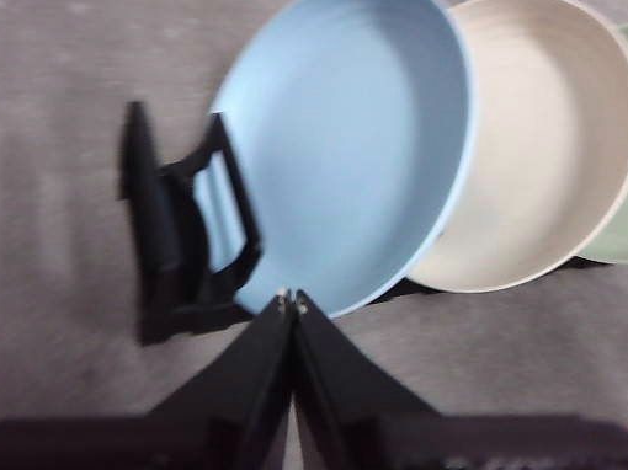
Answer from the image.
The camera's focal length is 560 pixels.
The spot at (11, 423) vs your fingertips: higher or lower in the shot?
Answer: lower
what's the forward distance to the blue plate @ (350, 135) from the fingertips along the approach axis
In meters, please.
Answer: 0.207 m
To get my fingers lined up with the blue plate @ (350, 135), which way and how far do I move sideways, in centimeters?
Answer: right: 3.5 cm
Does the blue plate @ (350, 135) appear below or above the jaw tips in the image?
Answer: above
